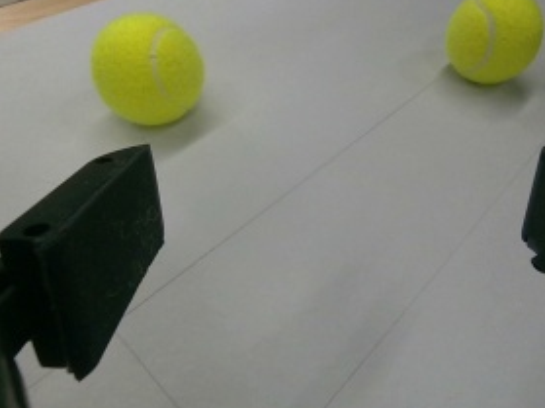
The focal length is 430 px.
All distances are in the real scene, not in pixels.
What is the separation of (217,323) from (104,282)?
0.12 meters

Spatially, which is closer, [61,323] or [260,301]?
[61,323]

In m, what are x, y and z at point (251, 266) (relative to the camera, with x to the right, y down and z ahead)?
(-0.010, 0.031, 0.211)

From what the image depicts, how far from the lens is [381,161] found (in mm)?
260

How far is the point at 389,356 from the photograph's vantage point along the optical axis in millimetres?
178

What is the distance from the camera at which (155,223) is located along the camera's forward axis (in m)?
0.10

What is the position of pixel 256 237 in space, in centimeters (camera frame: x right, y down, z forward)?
(-0.8, 1.7, 22.3)

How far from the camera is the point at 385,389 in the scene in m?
0.17

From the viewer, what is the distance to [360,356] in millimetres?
179

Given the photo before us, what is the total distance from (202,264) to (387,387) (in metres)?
0.10

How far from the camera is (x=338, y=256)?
0.21m

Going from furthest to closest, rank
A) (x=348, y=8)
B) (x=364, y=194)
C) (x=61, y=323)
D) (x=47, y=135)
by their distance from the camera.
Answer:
(x=348, y=8) → (x=47, y=135) → (x=364, y=194) → (x=61, y=323)

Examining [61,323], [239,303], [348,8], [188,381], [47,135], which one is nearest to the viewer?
[61,323]

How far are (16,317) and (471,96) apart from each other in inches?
12.52

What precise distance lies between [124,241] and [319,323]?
0.408 feet

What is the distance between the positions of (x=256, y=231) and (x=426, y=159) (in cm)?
11.9

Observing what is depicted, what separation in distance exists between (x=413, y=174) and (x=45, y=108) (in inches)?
9.69

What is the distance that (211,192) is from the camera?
24.5 centimetres

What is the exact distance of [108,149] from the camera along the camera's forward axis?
0.890 ft

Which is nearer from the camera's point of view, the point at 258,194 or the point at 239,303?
the point at 239,303

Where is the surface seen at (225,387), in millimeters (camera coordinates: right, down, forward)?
(-18, 74, 173)

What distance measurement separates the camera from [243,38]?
14.29 inches
